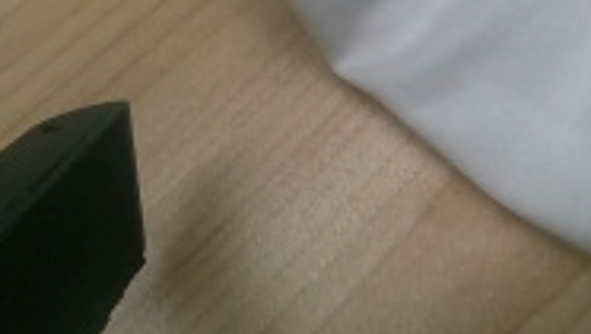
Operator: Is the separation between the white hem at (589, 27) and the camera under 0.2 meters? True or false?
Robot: true
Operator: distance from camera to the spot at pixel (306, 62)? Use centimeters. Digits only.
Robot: 11.8
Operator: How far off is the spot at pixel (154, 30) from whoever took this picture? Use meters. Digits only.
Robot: 0.124
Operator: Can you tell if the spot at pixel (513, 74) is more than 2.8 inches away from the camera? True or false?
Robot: true
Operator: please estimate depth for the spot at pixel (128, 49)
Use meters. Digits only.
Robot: 0.124
